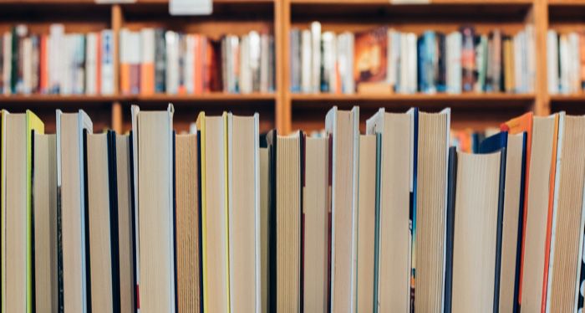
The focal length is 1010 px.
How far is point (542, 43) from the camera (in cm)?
340.5
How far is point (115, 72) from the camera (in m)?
3.38
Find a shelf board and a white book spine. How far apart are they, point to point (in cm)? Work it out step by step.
Shelf board: pixel (418, 100), depth ≈ 343.5 cm
White book spine: pixel (316, 57), depth ≈ 340.0 cm
Difference across the image ≈ 37.5 cm
Depth difference = 343.5 - 340.0 = 3.5 cm
Distance = √(difference across the image² + depth difference²) = √(37.5² + 3.5²) = 37.7 cm
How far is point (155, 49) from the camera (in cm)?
339.3
